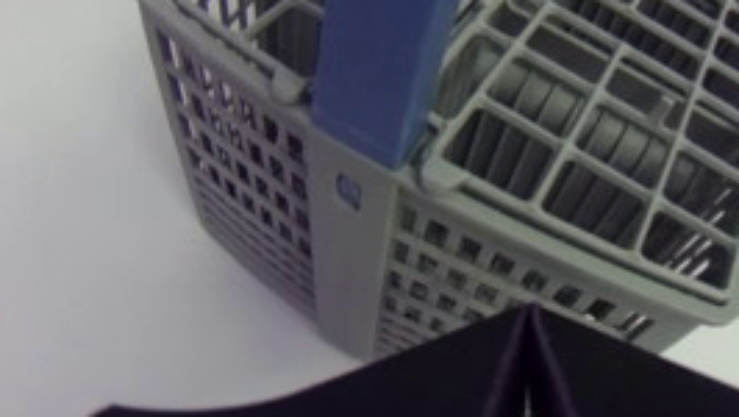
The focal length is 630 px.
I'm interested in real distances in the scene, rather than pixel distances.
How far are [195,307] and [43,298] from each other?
0.204 ft

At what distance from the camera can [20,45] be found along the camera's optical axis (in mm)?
274

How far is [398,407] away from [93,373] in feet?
0.591

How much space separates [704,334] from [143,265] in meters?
0.216

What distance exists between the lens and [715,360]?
215 millimetres

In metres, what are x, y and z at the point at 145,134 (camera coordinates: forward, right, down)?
(0.254, -0.095, -0.028)

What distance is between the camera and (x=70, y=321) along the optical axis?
211mm

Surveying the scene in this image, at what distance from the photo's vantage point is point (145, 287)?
220 mm

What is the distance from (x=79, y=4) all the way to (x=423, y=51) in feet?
0.870

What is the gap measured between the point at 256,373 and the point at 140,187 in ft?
0.287

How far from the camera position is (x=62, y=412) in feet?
0.636

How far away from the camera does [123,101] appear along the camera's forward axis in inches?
10.31

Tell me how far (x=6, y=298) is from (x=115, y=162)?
0.072m

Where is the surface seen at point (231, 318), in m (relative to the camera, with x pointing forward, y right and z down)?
(0.217, -0.049, 0.038)

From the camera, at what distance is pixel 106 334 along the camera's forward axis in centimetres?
21.0

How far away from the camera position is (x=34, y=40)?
27.6 cm

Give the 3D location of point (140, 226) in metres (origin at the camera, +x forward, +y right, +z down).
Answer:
(0.232, -0.089, 0.008)

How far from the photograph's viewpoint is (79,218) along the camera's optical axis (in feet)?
0.761
